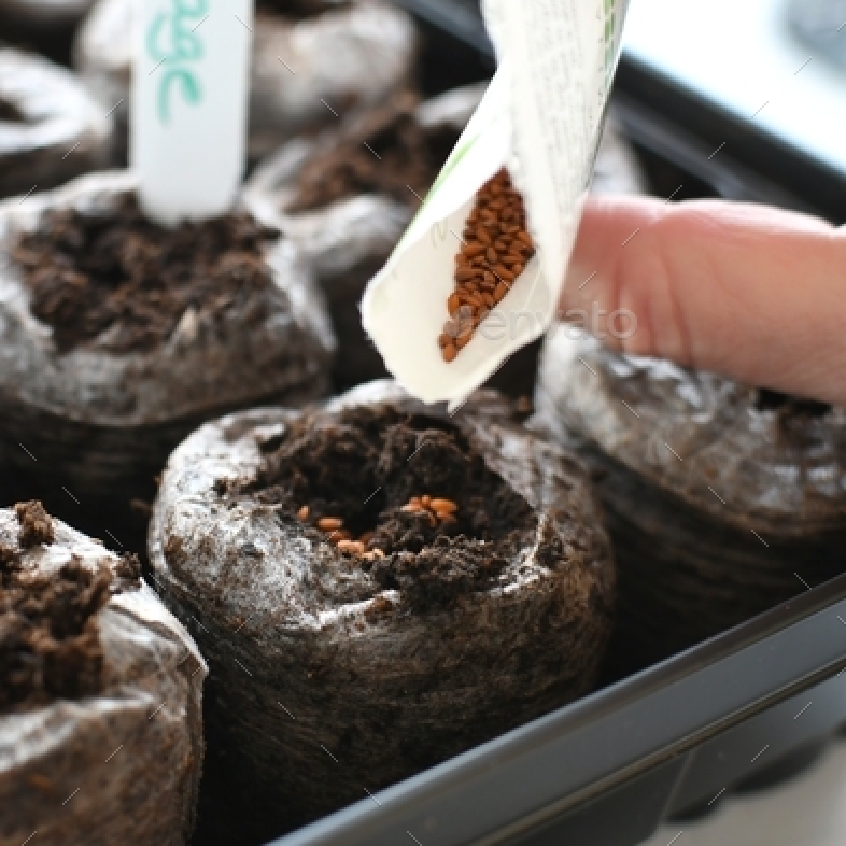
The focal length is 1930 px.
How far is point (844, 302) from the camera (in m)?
0.16
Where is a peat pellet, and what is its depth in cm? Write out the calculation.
Position in the image: (373, 593)
Endpoints: (209, 692), (580, 472)
Apparent size = sqrt((580 - 209)^2 + (692 - 472)^2) = 431 px
True size: about 3.5 cm
Depth = focal length * true size / apparent size = 1930 * 3.5 / 431 = 15.7 cm
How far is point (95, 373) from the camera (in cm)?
18.0
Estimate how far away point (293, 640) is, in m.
0.15
